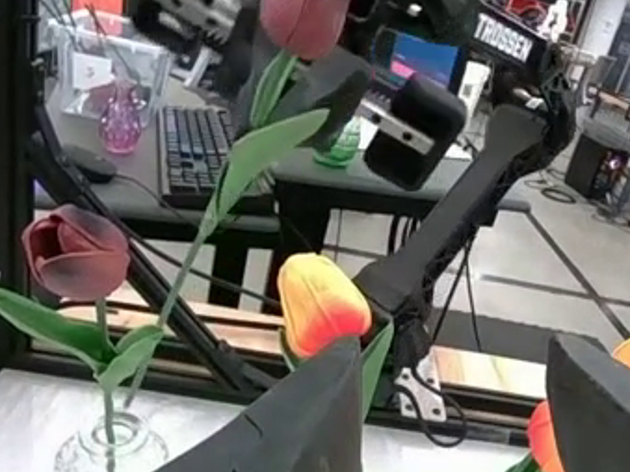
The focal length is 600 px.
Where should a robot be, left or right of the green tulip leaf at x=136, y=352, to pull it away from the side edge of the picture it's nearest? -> right
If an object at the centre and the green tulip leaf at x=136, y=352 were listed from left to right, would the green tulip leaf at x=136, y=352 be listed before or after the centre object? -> before
